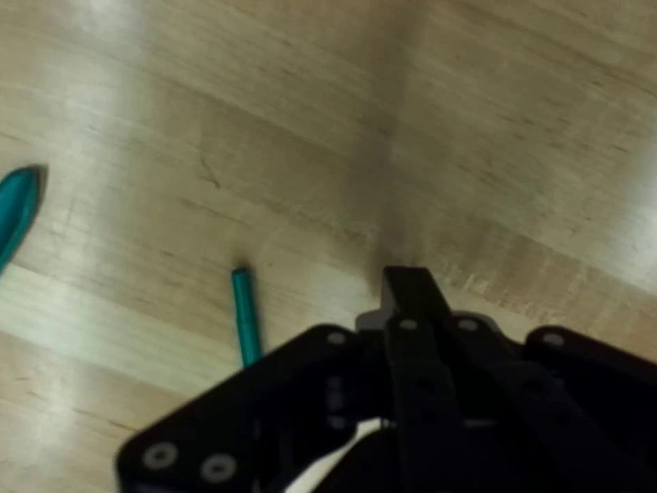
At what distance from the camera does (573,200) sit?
0.568 ft

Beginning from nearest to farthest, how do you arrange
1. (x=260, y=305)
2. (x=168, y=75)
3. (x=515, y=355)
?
(x=515, y=355), (x=168, y=75), (x=260, y=305)

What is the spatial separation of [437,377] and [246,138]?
0.325 feet

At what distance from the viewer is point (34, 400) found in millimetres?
186

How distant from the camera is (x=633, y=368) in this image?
11.0cm

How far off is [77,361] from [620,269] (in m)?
0.197

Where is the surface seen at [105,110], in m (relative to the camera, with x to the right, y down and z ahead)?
(-0.070, -0.042, 0.157)

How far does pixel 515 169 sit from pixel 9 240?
0.168 meters

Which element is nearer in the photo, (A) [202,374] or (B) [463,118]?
(B) [463,118]

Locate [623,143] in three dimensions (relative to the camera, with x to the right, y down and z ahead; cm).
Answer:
(9.7, -3.4, 16.8)

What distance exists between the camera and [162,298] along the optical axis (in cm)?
17.6

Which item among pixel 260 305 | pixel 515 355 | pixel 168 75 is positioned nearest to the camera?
pixel 515 355

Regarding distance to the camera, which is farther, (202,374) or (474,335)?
(202,374)

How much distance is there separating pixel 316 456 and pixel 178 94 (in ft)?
0.370

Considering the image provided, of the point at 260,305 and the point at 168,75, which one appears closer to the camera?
the point at 168,75

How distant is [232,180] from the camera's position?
16.6 cm

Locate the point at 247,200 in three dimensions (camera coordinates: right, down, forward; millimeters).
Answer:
(-27, -15, 168)

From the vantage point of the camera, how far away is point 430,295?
5.72 inches

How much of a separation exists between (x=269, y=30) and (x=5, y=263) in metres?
0.116

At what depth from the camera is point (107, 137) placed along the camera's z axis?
0.524 ft

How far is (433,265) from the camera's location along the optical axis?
17.8 cm

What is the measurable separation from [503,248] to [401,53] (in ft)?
0.244

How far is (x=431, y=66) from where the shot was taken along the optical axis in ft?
0.519
